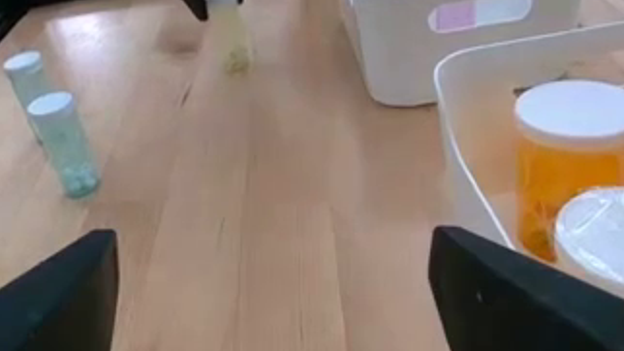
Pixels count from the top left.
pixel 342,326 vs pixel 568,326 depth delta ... 20 centimetres
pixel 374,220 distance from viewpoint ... 33 centimetres
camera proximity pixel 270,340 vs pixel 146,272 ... Pixel 270,340
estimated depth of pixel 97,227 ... 35 centimetres
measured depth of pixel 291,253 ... 32 centimetres
